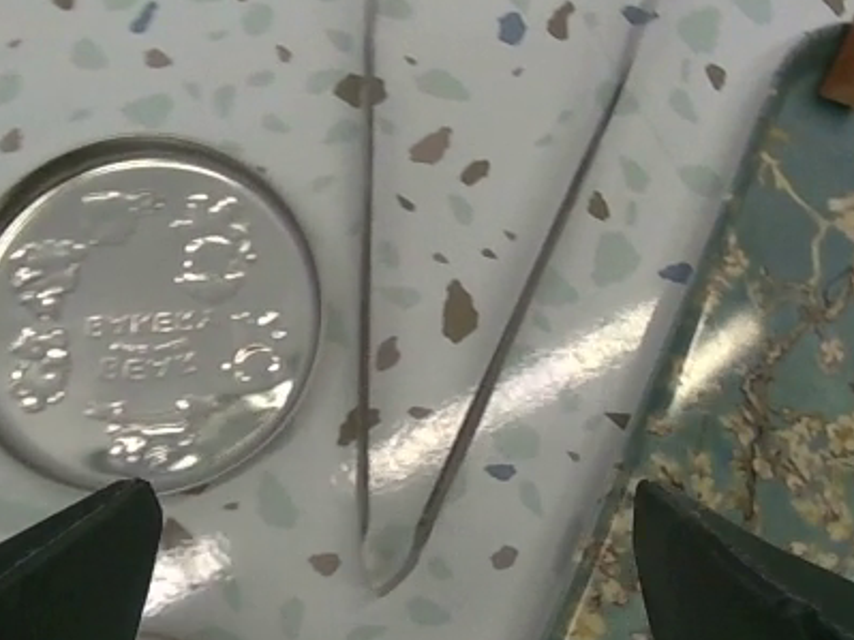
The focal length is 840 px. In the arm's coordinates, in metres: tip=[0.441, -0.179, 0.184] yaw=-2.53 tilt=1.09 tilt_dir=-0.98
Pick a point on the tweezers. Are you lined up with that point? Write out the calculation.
Tweezers: pixel (645, 9)
Spot straight below the gripper: (394, 533)
Offset right in the image ≈ 0.106 m
Offset up in the image ≈ 0.222 m
Image right, in the arm's axes = (cos(yaw), sin(yaw)) = (cos(-2.53), sin(-2.53)) = (-0.819, -0.574)
Image up, in the arm's axes = (-sin(yaw), cos(yaw)) = (0.574, -0.819)
Move = offset right × image right + offset up × image up = 0.106 × (-0.819, -0.574) + 0.222 × (0.574, -0.819) = (0.041, -0.243) m
New position = tip + move = (0.441, -0.179) + (0.041, -0.243) = (0.482, -0.422) m
Length of the move = √(0.041² + (-0.243)²) = 0.246 m
Lined up (within 0.02 m)? 0.246 ≥ 0.02, so no
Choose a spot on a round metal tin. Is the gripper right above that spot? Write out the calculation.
Round metal tin: pixel (135, 302)
Spot straight below the gripper: (394, 533)
Offset right in the image ≈ -0.100 m
Offset up in the image ≈ 0.086 m
Image right, in the arm's axes = (cos(yaw), sin(yaw)) = (cos(-2.53), sin(-2.53)) = (-0.819, -0.574)
Image up, in the arm's axes = (-sin(yaw), cos(yaw)) = (0.574, -0.819)
Move = offset right × image right + offset up × image up = -0.100 × (-0.819, -0.574) + 0.086 × (0.574, -0.819) = (0.131, -0.013) m
New position = tip + move = (0.441, -0.179) + (0.131, -0.013) = (0.572, -0.192) m
Length of the move = √(0.131² + (-0.013)²) = 0.132 m
Lined up (within 0.02 m)? 0.132 ≥ 0.02, so no
